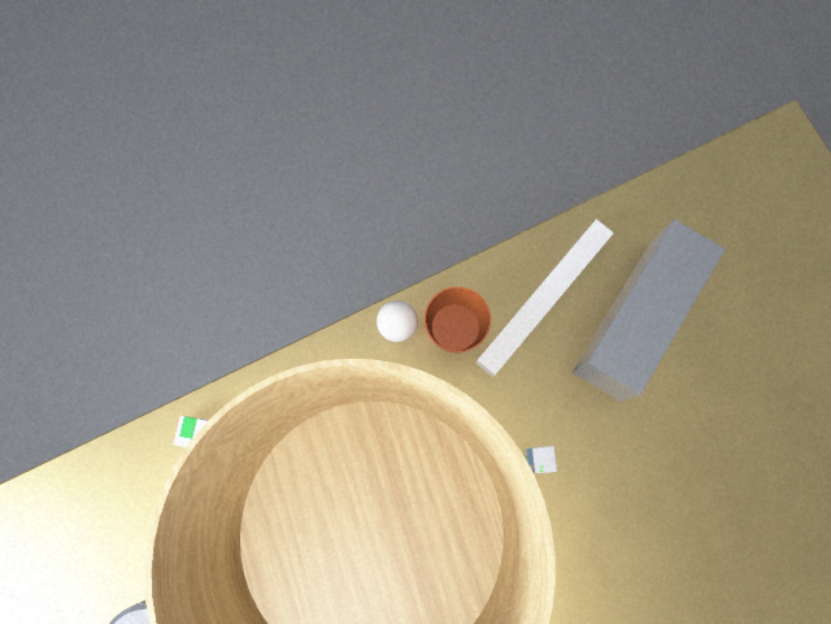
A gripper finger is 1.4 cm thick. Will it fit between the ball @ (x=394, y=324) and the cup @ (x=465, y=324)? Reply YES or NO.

NO

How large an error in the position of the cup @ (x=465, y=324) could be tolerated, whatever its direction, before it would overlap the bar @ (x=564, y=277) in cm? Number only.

1.0

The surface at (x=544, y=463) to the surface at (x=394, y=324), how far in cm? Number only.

18.6

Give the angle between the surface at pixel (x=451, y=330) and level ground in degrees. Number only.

0

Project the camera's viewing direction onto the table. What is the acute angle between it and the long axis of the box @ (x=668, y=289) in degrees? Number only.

34

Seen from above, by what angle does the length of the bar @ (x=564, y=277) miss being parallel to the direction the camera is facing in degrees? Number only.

41

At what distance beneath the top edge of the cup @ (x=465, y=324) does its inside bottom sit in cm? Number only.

4.0

